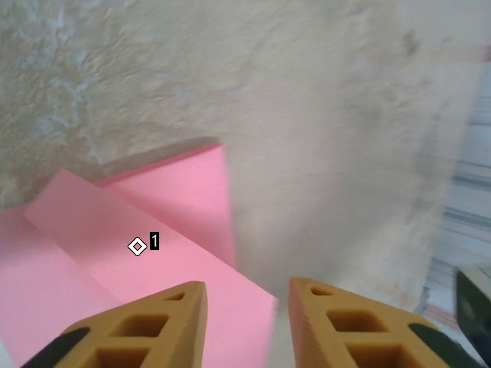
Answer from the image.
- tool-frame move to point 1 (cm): 4.0 to the left / 0.1 up / 2.0 forward
